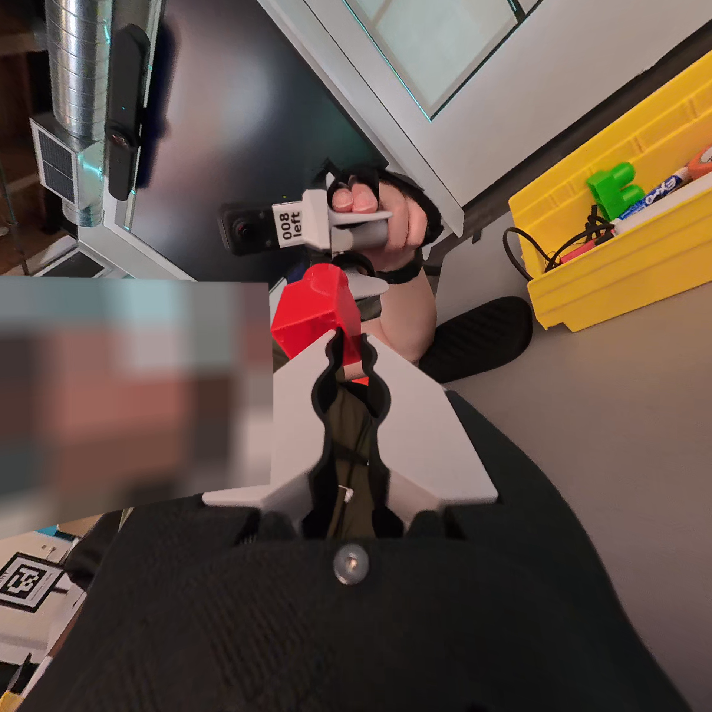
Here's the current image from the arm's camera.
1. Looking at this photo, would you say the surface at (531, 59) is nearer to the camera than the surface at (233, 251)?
No.
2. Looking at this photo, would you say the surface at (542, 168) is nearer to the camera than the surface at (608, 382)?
No.
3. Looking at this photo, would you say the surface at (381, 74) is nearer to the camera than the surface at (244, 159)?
No.
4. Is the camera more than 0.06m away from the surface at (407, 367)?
Yes.
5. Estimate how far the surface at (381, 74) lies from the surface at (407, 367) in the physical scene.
My estimate is 2.94m.
